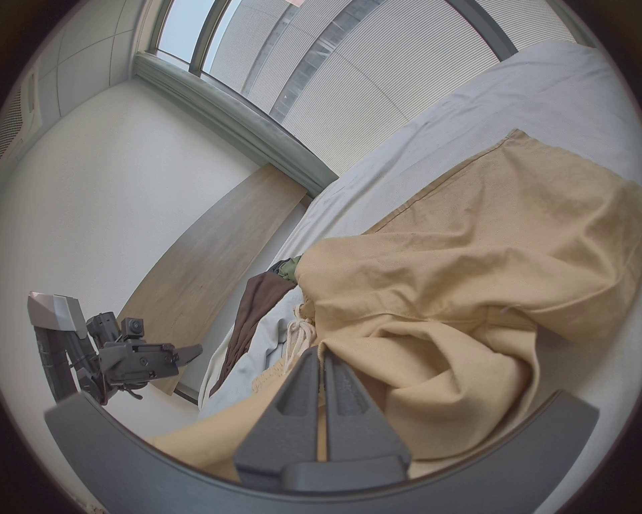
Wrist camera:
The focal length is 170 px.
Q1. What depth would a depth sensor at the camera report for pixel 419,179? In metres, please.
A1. 0.275m

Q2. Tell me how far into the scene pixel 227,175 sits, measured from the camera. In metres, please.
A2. 1.062m

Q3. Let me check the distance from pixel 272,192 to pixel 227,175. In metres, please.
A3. 0.352m

